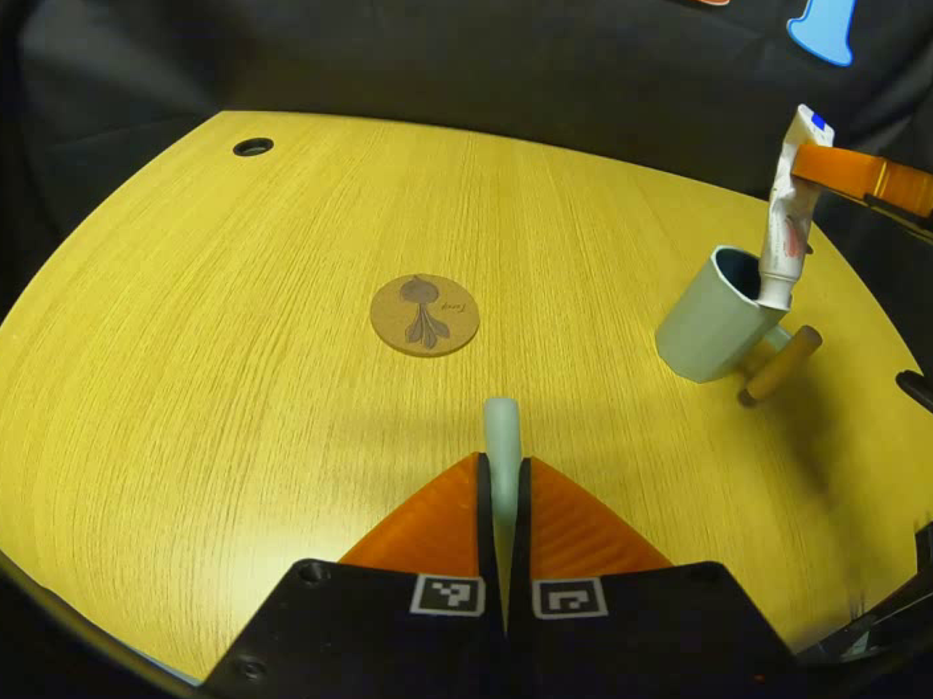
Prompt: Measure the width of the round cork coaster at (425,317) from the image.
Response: The round cork coaster at (425,317): about 7.8 centimetres.

